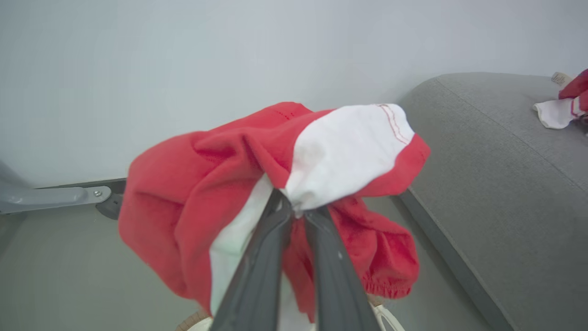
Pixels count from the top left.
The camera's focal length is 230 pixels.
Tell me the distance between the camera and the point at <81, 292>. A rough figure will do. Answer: 389 mm
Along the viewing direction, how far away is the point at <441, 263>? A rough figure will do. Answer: 538 mm
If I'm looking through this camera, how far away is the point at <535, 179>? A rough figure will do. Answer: 322 mm
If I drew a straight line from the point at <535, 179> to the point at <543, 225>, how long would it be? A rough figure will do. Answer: 69 mm
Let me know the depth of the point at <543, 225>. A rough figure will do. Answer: 311 mm
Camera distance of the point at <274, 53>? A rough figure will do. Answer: 425 mm
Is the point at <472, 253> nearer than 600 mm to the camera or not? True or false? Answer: true
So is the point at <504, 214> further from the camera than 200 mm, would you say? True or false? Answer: true
